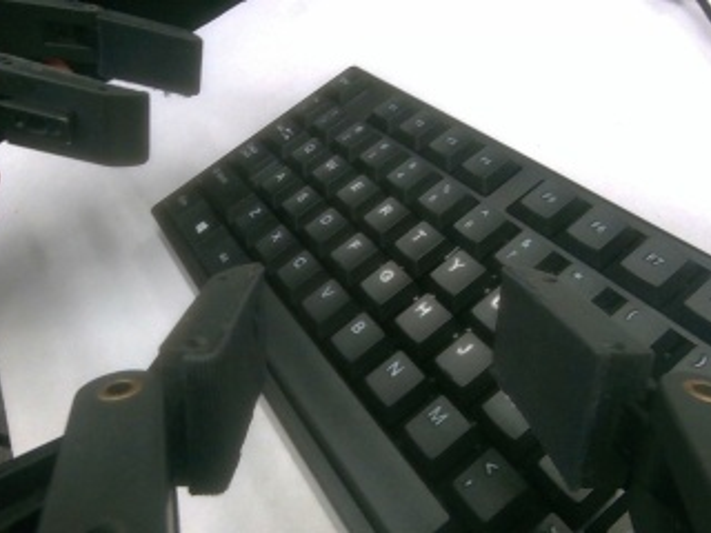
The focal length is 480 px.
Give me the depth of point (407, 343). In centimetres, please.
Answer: 15.1 centimetres.
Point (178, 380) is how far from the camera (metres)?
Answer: 0.064 metres.
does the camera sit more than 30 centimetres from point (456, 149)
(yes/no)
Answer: No.
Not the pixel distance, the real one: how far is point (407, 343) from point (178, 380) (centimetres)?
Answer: 9.6 centimetres.
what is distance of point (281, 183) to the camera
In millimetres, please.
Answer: 207 millimetres.
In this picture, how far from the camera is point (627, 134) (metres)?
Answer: 0.204 metres.
